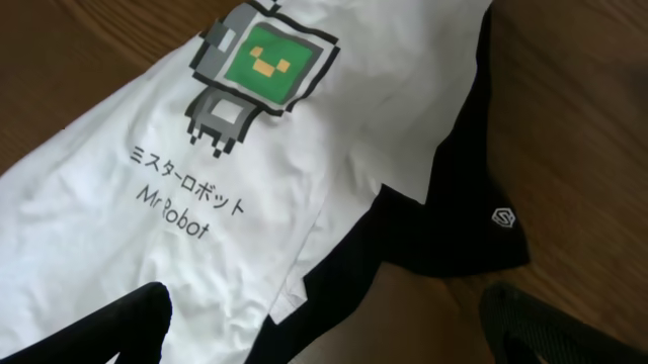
- Distance the end effector must still advance to draw even with the white T-shirt seen at (203,211)? Give it in inches. A rough figure will do.
- 6 inches
- Along the gripper's pointing direction, how far is the fingertip plane from the black garment seen at (444,233)? Give it in inches. A rough figure will do.
- 6 inches
- What is the lateral distance, with direction, from the gripper tips to the white T-shirt seen at (203,211)? Give it in inches. A rough figure will do.
- Left 4 inches
- Identify whether the black garment seen at (444,233) is left or right of the gripper in the image.
- Right
